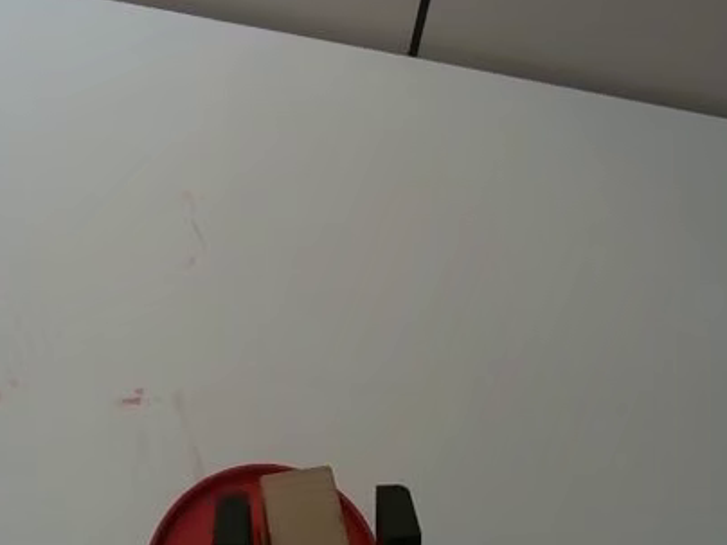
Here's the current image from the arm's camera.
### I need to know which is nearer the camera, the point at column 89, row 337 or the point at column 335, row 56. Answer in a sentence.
Between the point at column 89, row 337 and the point at column 335, row 56, the one more in the foreground is the point at column 89, row 337.

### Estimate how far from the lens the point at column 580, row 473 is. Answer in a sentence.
The distance between the lens and the point at column 580, row 473 is 22.8 centimetres.

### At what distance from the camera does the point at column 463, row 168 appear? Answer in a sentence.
The camera's distance to the point at column 463, row 168 comes out to 31.2 centimetres.

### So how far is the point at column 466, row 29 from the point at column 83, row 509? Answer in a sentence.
The point at column 83, row 509 lies at a distance from the point at column 466, row 29 of about 27.1 centimetres.

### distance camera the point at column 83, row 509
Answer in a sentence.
The camera sees the point at column 83, row 509 at a depth of 19.2 centimetres.

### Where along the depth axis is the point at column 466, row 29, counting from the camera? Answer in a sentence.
Along the camera's viewing axis, the point at column 466, row 29 is 34.8 centimetres out.

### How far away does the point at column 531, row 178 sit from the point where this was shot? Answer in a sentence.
From the viewpoint of this photo, the point at column 531, row 178 is 31.5 centimetres away.

